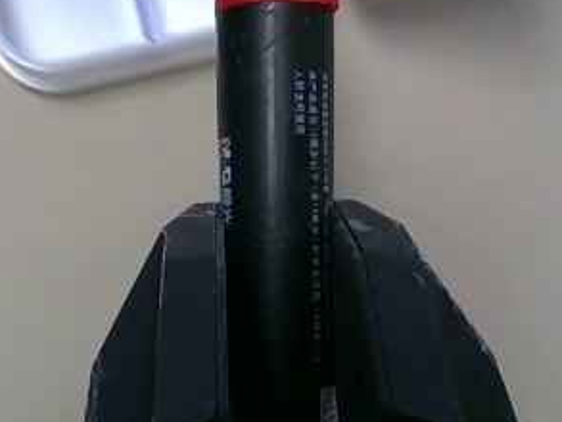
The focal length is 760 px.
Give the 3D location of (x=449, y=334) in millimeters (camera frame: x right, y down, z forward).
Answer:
(20, 15, 93)

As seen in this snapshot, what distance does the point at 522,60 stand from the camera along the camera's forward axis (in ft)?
0.71

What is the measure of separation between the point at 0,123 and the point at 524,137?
0.456 feet

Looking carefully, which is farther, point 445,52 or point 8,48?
point 445,52

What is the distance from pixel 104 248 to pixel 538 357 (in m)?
0.12

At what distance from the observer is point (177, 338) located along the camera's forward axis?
90 millimetres

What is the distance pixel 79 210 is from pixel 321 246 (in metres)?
0.09

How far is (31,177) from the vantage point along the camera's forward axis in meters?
0.18

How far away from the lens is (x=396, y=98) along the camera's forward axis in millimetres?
206

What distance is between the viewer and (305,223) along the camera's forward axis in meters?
0.11

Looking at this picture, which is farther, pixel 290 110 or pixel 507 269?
pixel 507 269

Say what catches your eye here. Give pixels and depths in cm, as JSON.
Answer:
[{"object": "marker", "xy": [267, 89], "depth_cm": 11.3}]

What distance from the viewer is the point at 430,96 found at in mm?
208

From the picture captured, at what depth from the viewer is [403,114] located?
0.675 ft

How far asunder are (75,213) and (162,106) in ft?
0.11

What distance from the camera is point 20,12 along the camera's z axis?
0.18m

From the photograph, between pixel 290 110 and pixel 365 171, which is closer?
pixel 290 110

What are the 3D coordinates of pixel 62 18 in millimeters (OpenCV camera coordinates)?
(-54, -48, 183)
